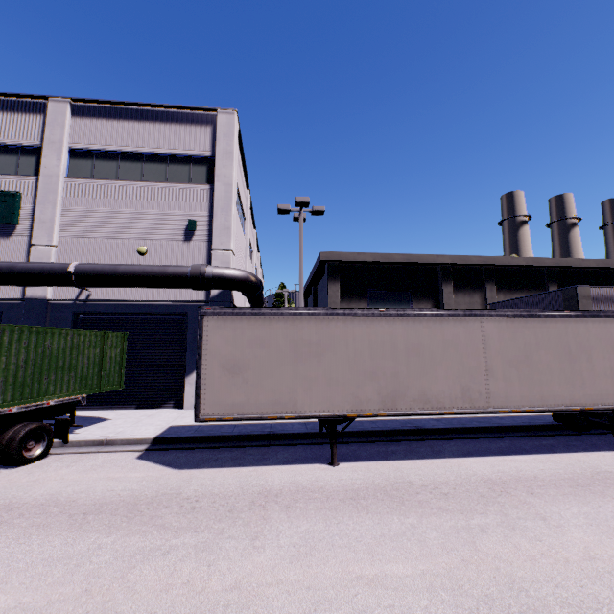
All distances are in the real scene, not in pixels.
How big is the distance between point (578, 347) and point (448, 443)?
4.66 meters

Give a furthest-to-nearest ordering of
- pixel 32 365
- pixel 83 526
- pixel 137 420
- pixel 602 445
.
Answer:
pixel 137 420
pixel 602 445
pixel 32 365
pixel 83 526

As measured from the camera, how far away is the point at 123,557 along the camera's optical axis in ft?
14.5

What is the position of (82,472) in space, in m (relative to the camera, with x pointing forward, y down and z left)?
(7.52, 4.05, 5.49)

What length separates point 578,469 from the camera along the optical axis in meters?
7.55

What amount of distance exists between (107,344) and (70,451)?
144 inches

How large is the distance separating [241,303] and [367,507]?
16566 millimetres

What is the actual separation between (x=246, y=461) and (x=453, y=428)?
7023 millimetres

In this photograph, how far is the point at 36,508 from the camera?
19.1 feet

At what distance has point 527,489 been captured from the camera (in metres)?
6.50

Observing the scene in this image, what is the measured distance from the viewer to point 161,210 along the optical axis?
49.2 feet

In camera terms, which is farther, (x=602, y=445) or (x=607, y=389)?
(x=602, y=445)

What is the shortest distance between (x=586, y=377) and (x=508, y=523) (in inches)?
232

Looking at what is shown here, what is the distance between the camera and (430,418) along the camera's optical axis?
1188 centimetres

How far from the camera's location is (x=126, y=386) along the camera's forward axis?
46.1 ft

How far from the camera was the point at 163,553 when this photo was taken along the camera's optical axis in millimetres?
4535

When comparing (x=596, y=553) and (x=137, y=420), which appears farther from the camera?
(x=137, y=420)

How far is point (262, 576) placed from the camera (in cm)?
407

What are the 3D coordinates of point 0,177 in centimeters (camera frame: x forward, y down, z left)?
(1443, -611, 1441)

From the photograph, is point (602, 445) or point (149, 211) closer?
point (602, 445)

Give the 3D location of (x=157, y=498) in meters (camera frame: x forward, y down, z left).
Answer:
(6.20, 3.86, 3.01)

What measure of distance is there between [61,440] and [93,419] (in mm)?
2947

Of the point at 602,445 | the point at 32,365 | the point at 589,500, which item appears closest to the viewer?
the point at 589,500
